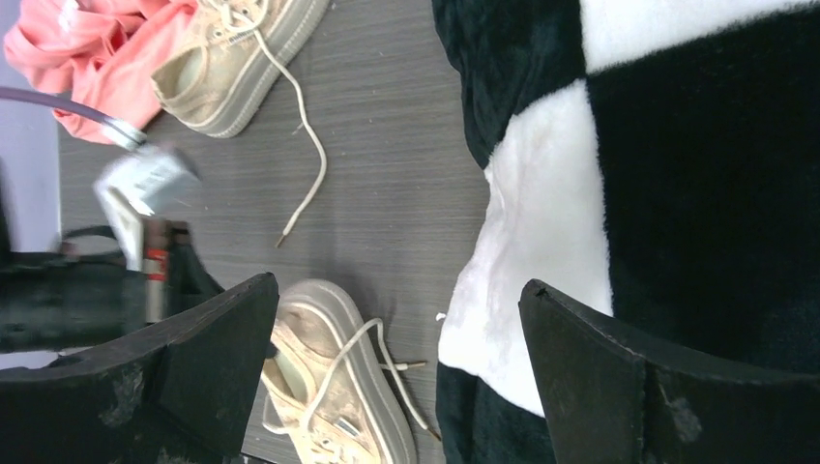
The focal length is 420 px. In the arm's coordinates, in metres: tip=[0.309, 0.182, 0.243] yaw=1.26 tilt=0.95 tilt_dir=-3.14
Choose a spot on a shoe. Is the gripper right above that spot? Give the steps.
Shoe: at (336, 408)
Spot straight below the gripper: (481, 267)
Offset right in the picture ≈ -0.125 m
Offset up in the picture ≈ -0.119 m
Picture right, in the arm's axes = (cos(yaw), sin(yaw)) = (cos(1.26), sin(1.26)) = (0.306, 0.952)
Picture up, in the arm's axes = (-sin(yaw), cos(yaw)) = (-0.952, 0.306)
Move = offset right · picture right + offset up · picture up = -0.125 · (0.306, 0.952) + (-0.119) · (-0.952, 0.306) = (0.075, -0.155) m
Goal = tip + move = (0.309, 0.182) + (0.075, -0.155) = (0.384, 0.027) m
Length of the move = √(0.075² + (-0.155)²) = 0.172 m
Lined up (within 0.02 m)? 0.172 ≥ 0.02, so no
